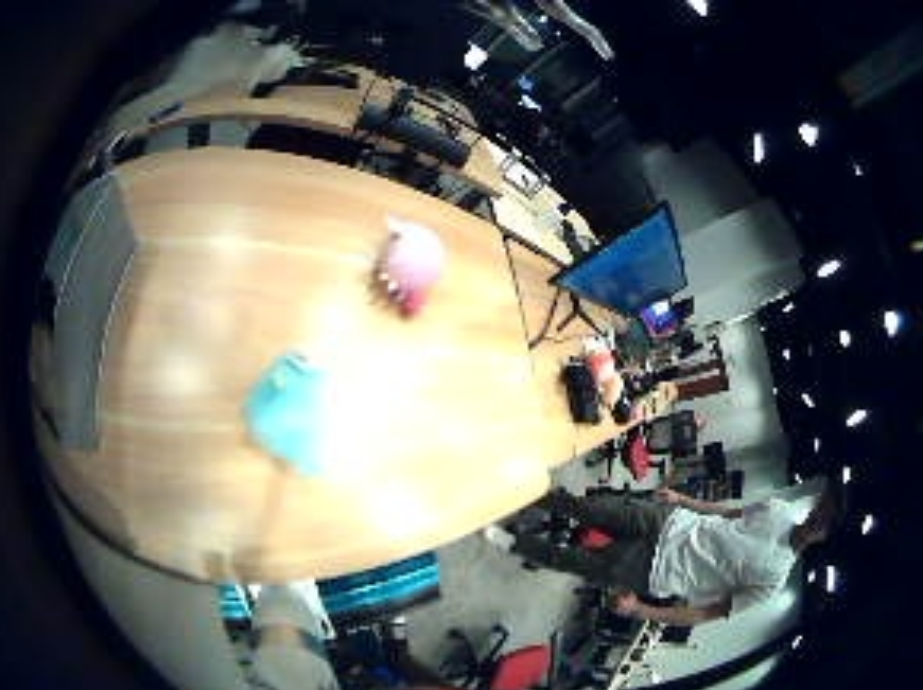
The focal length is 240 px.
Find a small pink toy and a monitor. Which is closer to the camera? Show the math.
Small pink toy: pixel (408, 265), depth ≈ 34.9 cm
Monitor: pixel (631, 275), depth ≈ 65.5 cm
Depths: 34.9 < 65.5
Closer to the camera: small pink toy
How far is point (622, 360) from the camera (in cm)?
112.4
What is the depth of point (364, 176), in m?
0.436
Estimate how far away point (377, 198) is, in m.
0.440
